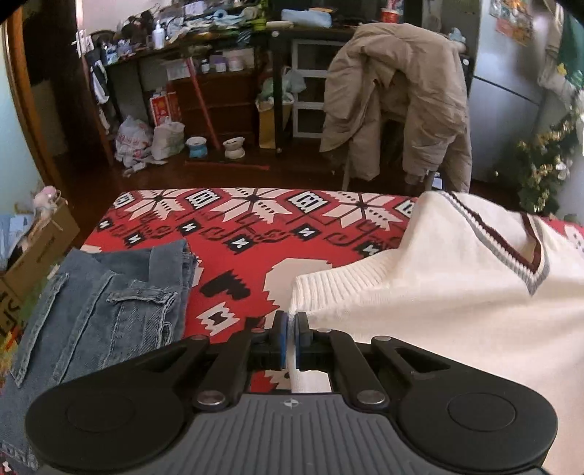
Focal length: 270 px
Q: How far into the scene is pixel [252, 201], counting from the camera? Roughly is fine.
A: Its depth is about 32 cm.
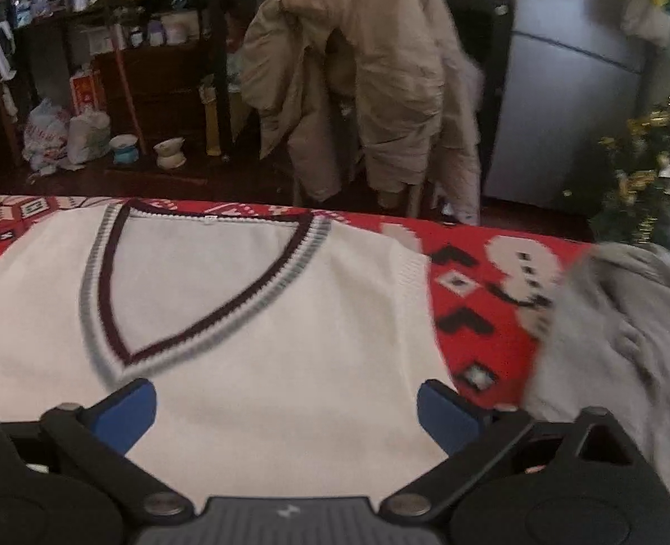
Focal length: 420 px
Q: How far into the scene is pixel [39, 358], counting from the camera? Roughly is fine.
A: Its depth is about 22 cm.
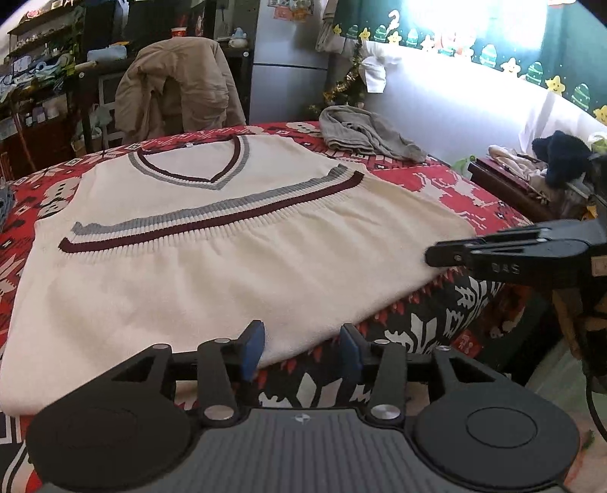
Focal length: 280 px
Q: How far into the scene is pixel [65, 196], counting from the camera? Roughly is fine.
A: Its depth is about 28 cm.
